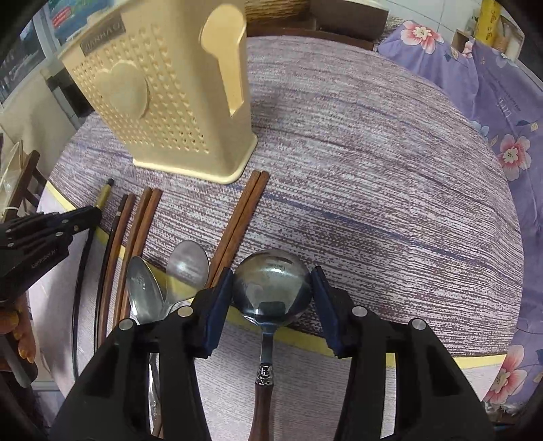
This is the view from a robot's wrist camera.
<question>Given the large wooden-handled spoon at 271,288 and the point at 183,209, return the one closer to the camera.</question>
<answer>the large wooden-handled spoon at 271,288</answer>
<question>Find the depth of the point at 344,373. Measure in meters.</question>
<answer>around 0.102 m</answer>
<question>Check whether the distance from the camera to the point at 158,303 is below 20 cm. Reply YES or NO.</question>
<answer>YES</answer>
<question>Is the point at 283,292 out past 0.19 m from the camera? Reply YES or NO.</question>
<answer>NO</answer>
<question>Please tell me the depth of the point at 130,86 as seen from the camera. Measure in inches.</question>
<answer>around 3.4 in</answer>
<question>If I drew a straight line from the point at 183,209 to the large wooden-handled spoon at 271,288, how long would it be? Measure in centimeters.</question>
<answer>around 10.3 cm</answer>
